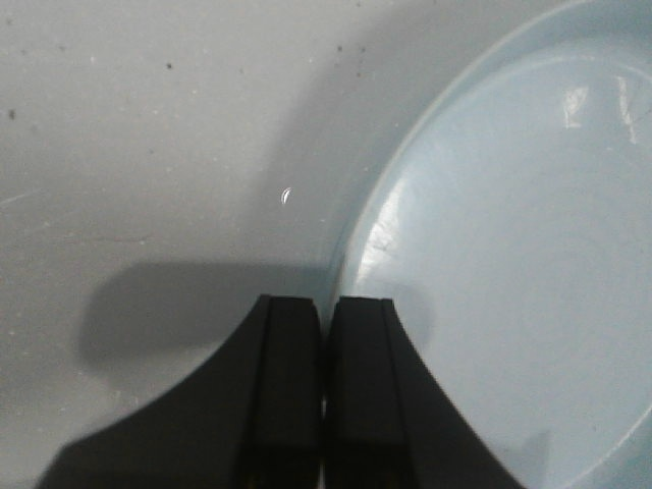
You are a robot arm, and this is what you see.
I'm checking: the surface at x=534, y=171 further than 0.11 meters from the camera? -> Yes.
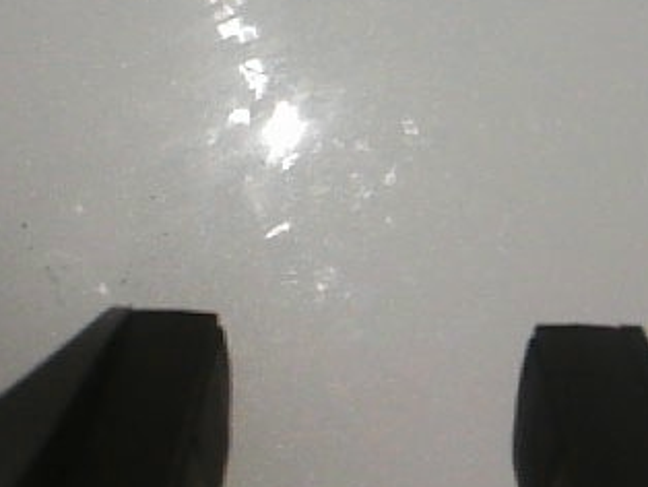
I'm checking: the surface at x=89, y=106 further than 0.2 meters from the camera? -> Yes.
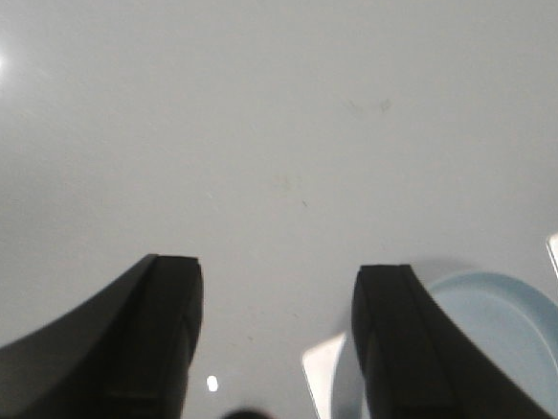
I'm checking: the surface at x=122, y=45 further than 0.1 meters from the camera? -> Yes.
